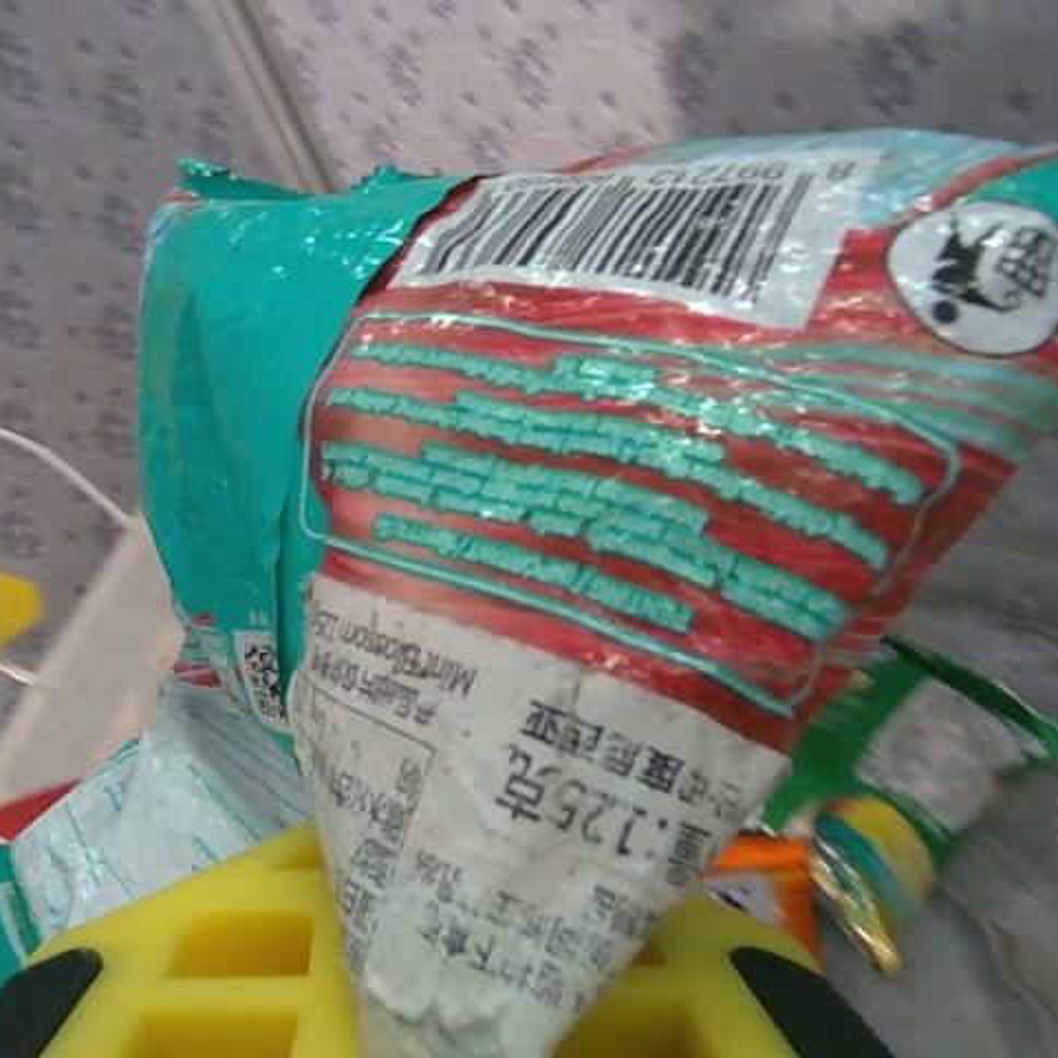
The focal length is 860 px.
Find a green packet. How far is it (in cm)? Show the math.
Location: (911, 754)
Opposite edges: (819, 888), (988, 679)
Size in pixels = sqrt((988 - 819)^2 + (888 - 679)^2) = 269 px
True size: about 13.8 cm
Distance from the camera = focal length * true size / size in pixels = 860 * 13.8 / 269 = 44.1 cm
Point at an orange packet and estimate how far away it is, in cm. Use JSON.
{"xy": [759, 876], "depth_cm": 42.2}
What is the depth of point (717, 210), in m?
0.065
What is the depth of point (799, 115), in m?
0.498
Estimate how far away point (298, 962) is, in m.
0.068
